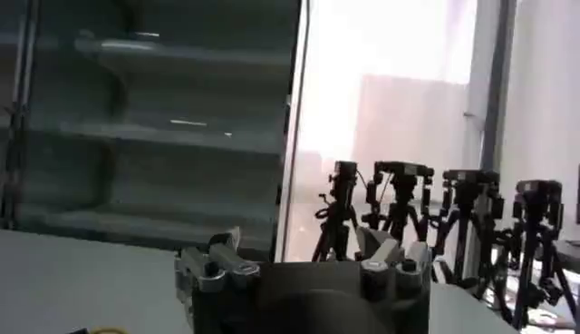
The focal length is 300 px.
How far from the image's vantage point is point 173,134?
3.786 ft

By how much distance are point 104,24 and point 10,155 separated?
0.719 m

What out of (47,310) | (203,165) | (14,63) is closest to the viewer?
(47,310)

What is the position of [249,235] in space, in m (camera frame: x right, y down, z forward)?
(-0.172, 0.244, 1.176)

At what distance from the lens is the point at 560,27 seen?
1.617 m

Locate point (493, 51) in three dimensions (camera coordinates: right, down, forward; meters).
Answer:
(1.102, -0.668, 1.637)

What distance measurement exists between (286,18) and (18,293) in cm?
147.8

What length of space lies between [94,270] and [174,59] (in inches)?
36.31

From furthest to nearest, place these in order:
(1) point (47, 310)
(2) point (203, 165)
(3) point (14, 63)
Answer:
(2) point (203, 165), (3) point (14, 63), (1) point (47, 310)

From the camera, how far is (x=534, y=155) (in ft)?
5.343

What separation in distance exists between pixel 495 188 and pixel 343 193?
1.853ft

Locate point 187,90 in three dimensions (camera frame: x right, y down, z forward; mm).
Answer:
(-546, -422, 1535)

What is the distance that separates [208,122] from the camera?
152.7 centimetres

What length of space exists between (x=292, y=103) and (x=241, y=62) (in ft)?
1.039

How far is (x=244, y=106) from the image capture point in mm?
1520

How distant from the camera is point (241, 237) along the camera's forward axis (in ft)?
3.734

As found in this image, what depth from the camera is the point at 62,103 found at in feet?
3.957

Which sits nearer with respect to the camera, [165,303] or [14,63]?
[165,303]

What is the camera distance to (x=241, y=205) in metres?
1.483

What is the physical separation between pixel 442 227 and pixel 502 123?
72.7cm

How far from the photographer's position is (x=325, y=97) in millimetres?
1634

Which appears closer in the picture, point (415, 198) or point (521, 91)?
point (415, 198)

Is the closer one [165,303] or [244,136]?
[165,303]
